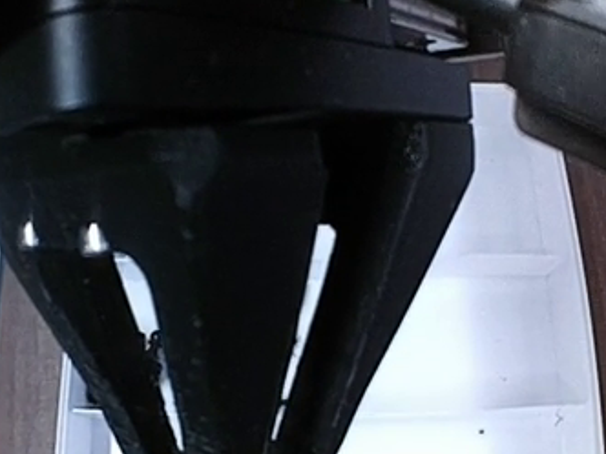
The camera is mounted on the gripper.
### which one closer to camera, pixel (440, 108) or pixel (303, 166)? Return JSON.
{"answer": "pixel (303, 166)"}

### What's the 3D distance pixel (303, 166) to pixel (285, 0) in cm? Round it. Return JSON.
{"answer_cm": 2}

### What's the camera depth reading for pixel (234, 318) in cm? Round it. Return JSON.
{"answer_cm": 7}

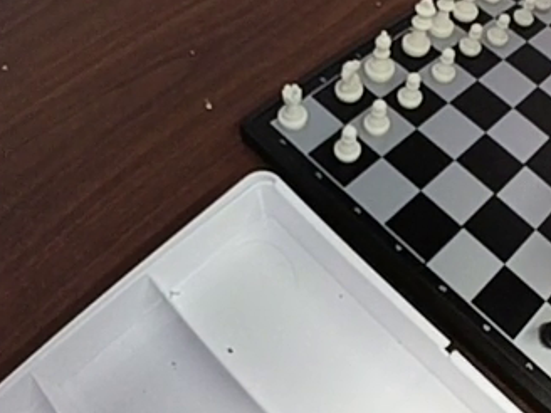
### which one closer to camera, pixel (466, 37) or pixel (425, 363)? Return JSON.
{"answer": "pixel (425, 363)"}

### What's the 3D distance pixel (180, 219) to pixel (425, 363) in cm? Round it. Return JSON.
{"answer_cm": 16}

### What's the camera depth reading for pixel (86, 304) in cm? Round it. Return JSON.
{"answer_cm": 31}

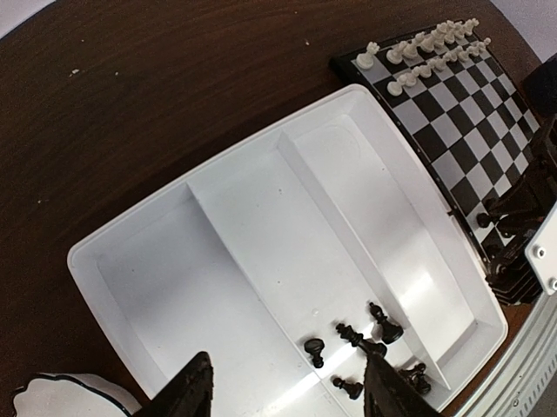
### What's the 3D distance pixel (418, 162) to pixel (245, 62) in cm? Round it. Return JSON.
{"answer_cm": 19}

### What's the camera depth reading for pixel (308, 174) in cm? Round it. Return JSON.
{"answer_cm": 22}

